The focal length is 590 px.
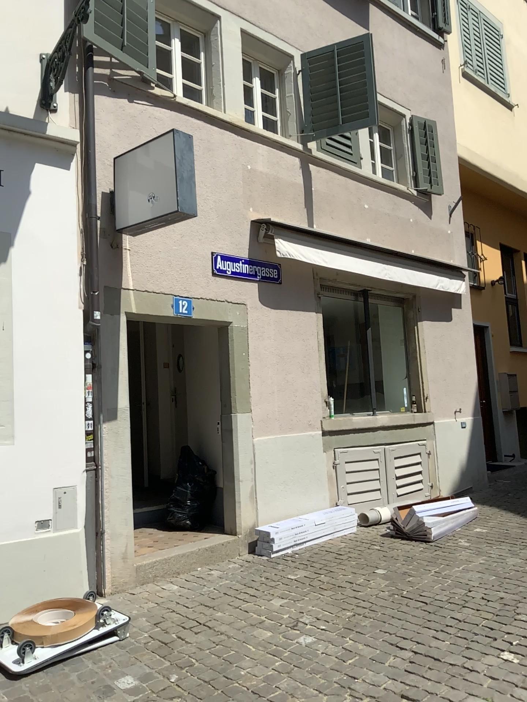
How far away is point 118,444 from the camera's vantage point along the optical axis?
441 centimetres

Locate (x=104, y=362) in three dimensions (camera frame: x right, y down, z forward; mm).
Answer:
(-1210, 98, 4418)

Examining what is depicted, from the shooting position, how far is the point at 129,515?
4.43 meters

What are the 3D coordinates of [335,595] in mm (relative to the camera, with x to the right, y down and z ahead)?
(486, 1702, 4043)

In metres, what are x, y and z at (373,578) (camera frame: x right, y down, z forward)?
(0.80, 1.70, 4.32)

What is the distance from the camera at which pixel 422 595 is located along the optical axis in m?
3.92

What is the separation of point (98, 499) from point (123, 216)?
81.6 inches

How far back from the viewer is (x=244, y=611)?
3.82 m

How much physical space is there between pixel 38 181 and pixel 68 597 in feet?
9.65

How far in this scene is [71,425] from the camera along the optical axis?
13.7 ft

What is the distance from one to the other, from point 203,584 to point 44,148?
3.43m

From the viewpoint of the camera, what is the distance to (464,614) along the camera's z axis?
3541 mm

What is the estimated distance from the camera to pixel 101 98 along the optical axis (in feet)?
15.6

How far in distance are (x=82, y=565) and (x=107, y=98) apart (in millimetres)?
3636

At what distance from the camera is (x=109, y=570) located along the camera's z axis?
428cm

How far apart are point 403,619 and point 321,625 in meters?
0.50

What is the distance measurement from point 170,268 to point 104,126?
1.24 metres

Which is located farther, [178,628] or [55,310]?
[55,310]

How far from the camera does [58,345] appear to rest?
418 centimetres
